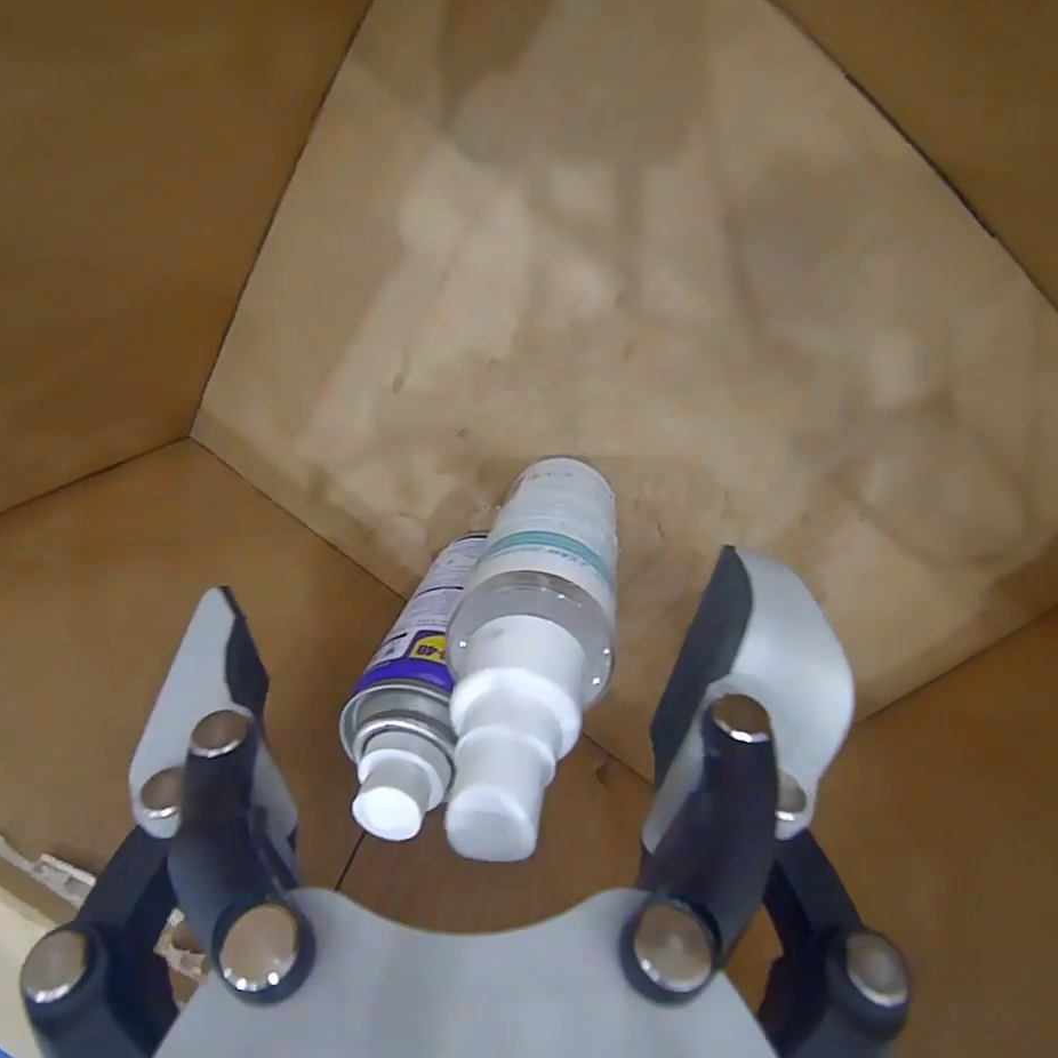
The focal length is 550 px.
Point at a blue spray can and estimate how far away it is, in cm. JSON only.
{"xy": [411, 657], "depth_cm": 15.6}
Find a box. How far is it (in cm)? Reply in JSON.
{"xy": [65, 287], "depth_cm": 12.7}
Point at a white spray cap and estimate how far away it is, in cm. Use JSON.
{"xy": [519, 702], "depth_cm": 10.6}
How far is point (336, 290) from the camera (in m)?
0.19
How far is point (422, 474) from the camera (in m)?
0.22
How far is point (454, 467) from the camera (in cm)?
21.5
